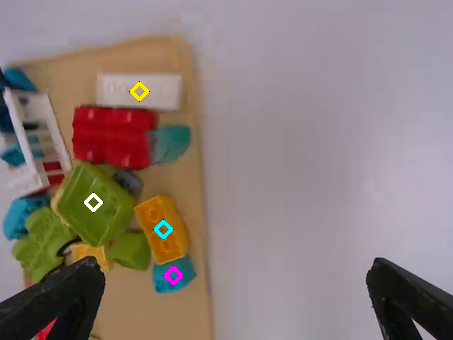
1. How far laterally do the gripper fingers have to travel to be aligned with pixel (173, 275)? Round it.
Left: 0.06 meters.
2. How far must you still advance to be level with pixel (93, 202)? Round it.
0.17 meters.
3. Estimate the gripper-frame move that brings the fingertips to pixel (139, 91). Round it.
Left: 0.09 meters; up: 0.02 meters; forward: 0.21 meters.
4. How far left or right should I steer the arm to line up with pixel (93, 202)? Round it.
Left: 0.14 meters.
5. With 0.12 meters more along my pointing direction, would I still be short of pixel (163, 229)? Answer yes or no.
Yes.
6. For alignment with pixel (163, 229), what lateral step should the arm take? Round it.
Left: 0.07 meters.
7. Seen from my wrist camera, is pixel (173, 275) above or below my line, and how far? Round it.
Down: 0.13 meters.
